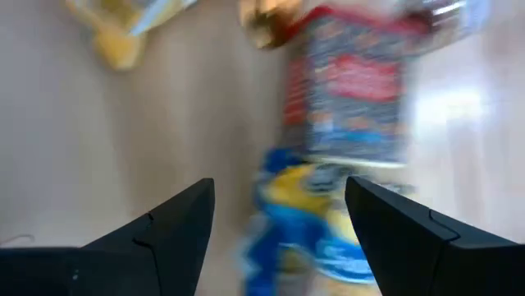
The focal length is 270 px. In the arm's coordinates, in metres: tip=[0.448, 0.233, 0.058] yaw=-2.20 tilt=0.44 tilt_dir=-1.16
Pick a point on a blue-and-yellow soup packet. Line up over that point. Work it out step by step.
Blue-and-yellow soup packet: pixel (308, 226)
Spot straight below the gripper: (270, 184)
Gap right in the picture: about 0.018 m
Gap up in the picture: about -0.021 m
Picture right, in the arm's axes = (cos(yaw), sin(yaw)) = (cos(-2.20), sin(-2.20)) = (-0.589, -0.808)
Picture up, in the arm's axes = (-sin(yaw), cos(yaw)) = (0.808, -0.589)
Move = gap right * picture right + gap up * picture up = 0.018 * (-0.589, -0.808) + (-0.021) * (0.808, -0.589) = (-0.028, -0.002) m
Target = tip + move = (0.448, 0.233) + (-0.028, -0.002) = (0.420, 0.231) m
Length of the move = sqrt((-0.028)^2 + (-0.002)^2) = 0.028 m
Lined up before the move (within 0.02 m)? 0.028 >= 0.02, so no
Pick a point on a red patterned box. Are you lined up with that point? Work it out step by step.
Red patterned box: pixel (353, 90)
Spot straight below the gripper: (270, 184)
Gap right in the picture: about 0.044 m
Gap up in the picture: about 0.049 m
Picture right, in the arm's axes = (cos(yaw), sin(yaw)) = (cos(-2.20), sin(-2.20)) = (-0.589, -0.808)
Picture up, in the arm's axes = (-sin(yaw), cos(yaw)) = (0.808, -0.589)
Move = gap right * picture right + gap up * picture up = 0.044 * (-0.589, -0.808) + 0.049 * (0.808, -0.589) = (0.014, -0.064) m
Target = tip + move = (0.448, 0.233) + (0.014, -0.064) = (0.462, 0.169) m
Length of the move = sqrt(0.014^2 + (-0.064)^2) = 0.066 m
Lined up (within 0.02 m)? 0.066 >= 0.02, so no
